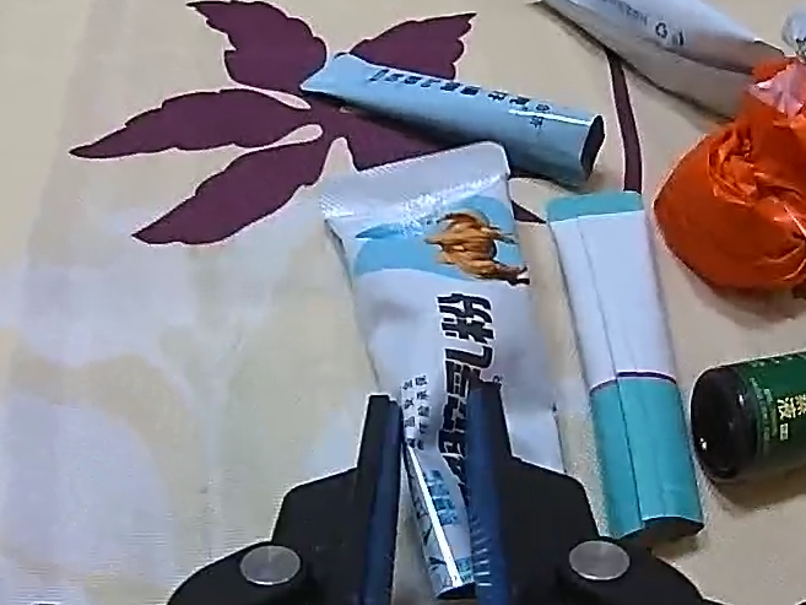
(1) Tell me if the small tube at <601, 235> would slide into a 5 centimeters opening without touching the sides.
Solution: Yep
